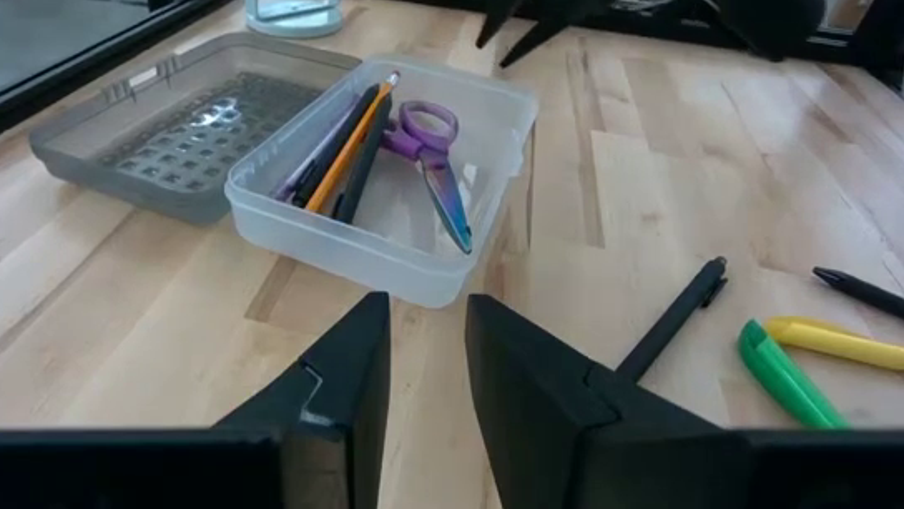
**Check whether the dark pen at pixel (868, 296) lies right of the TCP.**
yep

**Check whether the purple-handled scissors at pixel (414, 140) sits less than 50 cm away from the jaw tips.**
yep

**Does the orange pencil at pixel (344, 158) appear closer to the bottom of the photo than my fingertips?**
nope

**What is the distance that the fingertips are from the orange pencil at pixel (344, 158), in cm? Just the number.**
23.5

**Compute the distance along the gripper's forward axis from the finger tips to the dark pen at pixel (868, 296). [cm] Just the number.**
16.4

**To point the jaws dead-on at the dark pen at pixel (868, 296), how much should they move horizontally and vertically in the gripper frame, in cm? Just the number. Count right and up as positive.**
25.6, -8.2

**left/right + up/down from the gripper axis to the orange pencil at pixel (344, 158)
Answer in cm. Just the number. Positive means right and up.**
-3.3, -2.2

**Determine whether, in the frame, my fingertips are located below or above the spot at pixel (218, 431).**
above

